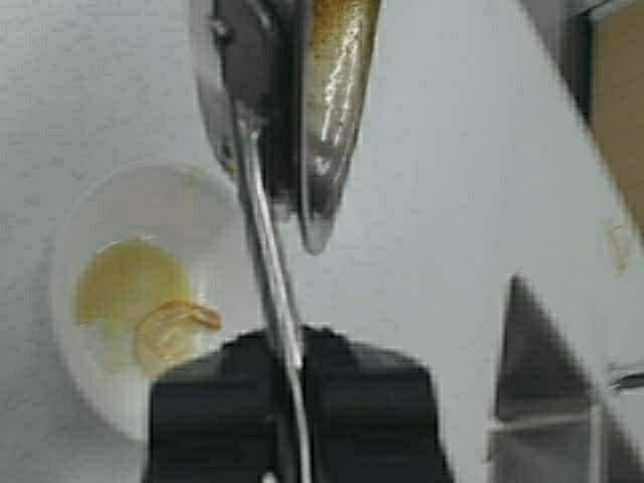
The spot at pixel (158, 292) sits 40.5cm from the camera.
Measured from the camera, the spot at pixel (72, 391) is 37.5cm away.
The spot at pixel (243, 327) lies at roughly 44.0cm from the camera.
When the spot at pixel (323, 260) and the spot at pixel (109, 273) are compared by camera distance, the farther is the spot at pixel (323, 260).
